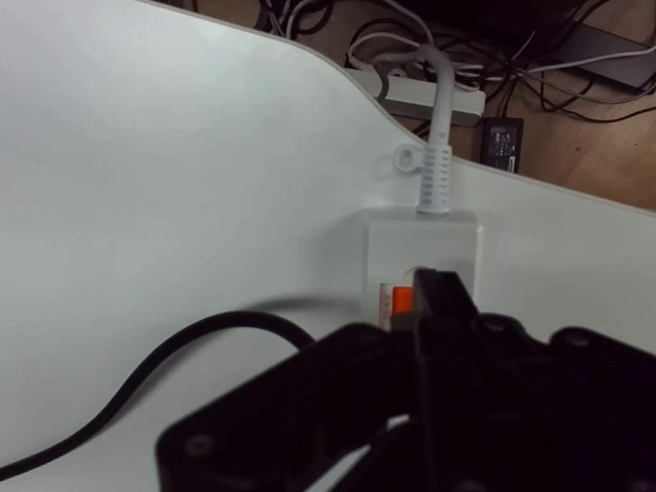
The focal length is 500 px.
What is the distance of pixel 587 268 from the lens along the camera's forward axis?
0.239 metres

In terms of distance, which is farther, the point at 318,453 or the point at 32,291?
the point at 32,291

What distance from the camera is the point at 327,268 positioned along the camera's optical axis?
248 mm

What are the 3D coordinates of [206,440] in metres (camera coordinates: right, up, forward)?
(-0.021, -0.033, 0.087)

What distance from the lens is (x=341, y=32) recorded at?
36.31 inches

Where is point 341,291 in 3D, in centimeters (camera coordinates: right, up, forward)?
(0.7, -2.3, 25.0)

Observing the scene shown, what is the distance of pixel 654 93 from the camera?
90.1 cm

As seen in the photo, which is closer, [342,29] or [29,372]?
[29,372]

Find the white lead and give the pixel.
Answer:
(443,108)

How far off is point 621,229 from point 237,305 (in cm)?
19.1

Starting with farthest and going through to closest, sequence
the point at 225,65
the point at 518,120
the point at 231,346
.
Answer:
the point at 518,120 > the point at 231,346 > the point at 225,65

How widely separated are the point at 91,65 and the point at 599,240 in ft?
0.825

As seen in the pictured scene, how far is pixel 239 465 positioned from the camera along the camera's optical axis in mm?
86

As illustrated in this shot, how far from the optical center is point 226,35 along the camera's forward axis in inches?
8.96

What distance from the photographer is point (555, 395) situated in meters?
0.091

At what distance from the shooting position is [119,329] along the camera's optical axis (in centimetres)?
26.6

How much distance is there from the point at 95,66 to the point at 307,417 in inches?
8.14

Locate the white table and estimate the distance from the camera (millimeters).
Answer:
(80, 171), 248 millimeters

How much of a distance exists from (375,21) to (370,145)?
29.76 inches
